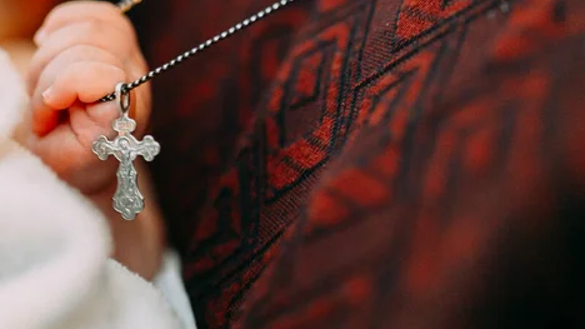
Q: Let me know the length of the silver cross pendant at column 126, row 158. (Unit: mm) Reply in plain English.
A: I make the silver cross pendant at column 126, row 158 about 37 mm.
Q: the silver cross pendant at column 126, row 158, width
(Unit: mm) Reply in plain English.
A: Approximately 16 mm.
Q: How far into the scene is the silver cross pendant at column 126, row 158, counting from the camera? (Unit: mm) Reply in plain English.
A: 299 mm from the camera.
